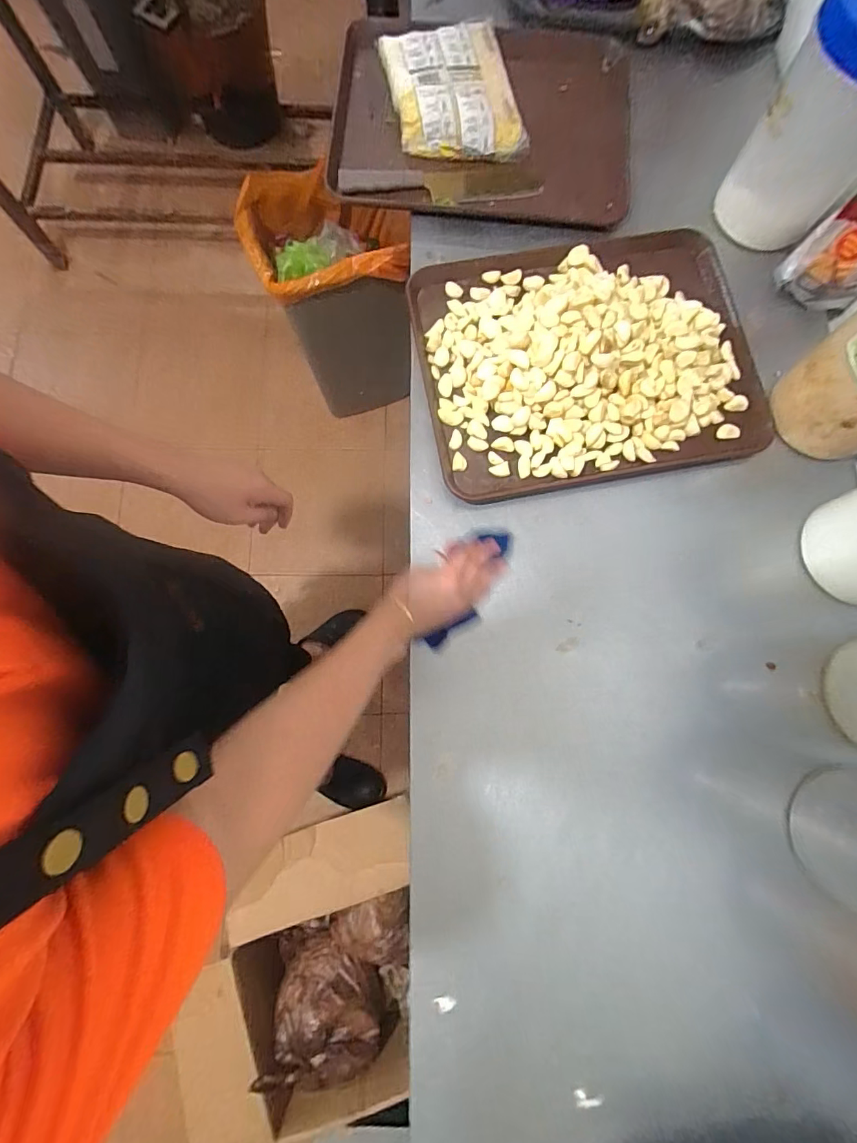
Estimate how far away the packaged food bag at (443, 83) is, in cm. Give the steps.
Edge pixels: (440, 26), (474, 160)
True size ≈ 20.6 cm
Size in the image = sqrt((474 - 440)^2 + (160 - 26)^2) = 138 px
Focal length ≈ 470 px
Depth = focal length * true size / size in the image = 470 * 20.6 / 138 = 70.2 cm
